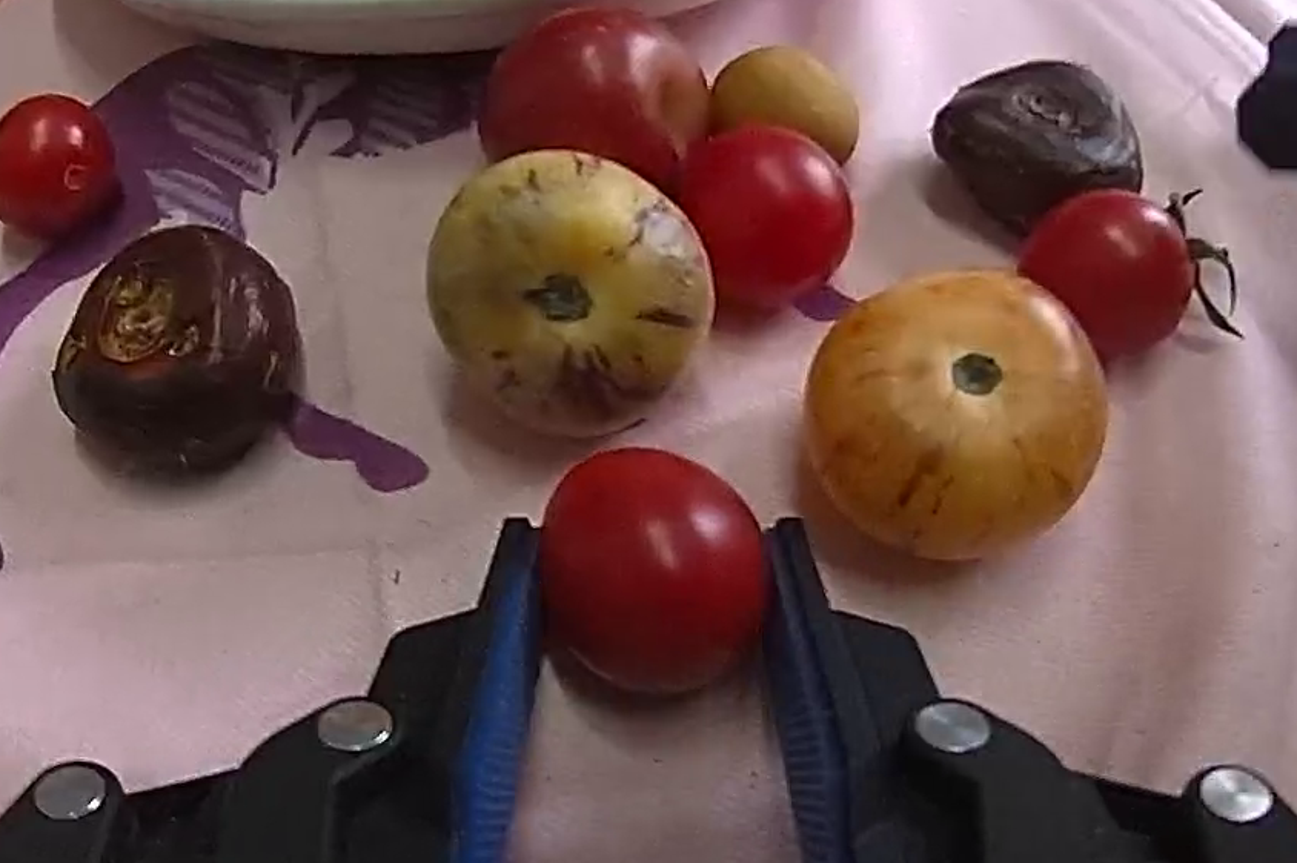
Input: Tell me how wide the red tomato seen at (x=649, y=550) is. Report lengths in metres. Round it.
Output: 0.03 m.
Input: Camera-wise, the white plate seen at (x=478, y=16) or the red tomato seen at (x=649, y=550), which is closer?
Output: The red tomato.
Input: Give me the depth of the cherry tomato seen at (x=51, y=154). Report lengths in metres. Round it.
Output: 0.16 m.
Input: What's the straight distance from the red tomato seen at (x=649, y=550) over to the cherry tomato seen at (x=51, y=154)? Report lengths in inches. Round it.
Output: 6 in.
